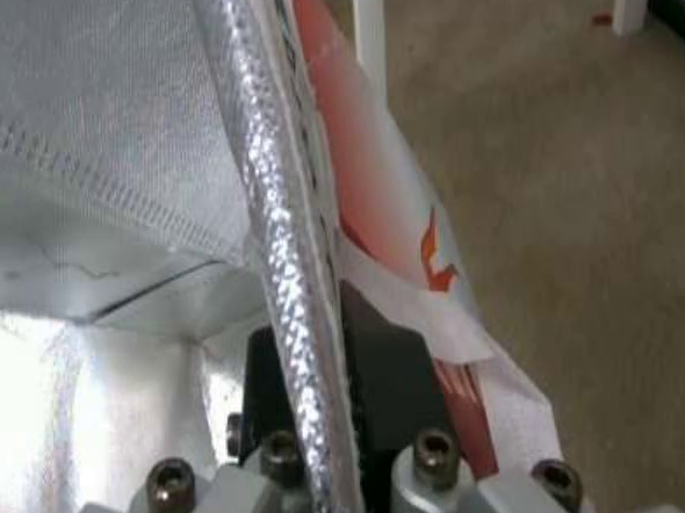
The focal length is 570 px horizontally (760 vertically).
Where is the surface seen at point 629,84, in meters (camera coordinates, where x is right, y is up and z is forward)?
(0.511, 0.230, 1.082)

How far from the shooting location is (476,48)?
1.223 meters

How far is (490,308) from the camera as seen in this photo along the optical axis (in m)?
0.879

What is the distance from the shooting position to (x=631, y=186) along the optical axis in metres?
0.959

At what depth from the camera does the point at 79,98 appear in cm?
14.8

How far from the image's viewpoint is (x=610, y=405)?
76.7cm

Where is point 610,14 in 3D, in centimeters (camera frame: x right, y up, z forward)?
(52.4, 35.8, 119.4)

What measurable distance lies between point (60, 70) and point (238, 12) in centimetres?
7.1

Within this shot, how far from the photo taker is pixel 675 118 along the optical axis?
101.9 cm

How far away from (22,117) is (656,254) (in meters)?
0.919

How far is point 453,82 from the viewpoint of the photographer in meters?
1.181

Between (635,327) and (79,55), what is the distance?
83.4 cm

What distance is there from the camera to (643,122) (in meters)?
1.026

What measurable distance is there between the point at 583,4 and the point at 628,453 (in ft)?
2.521

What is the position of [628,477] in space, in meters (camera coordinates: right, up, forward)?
(0.344, -0.202, 0.714)

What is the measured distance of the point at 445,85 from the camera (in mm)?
1181

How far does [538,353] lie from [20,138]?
779mm

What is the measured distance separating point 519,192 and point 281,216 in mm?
952
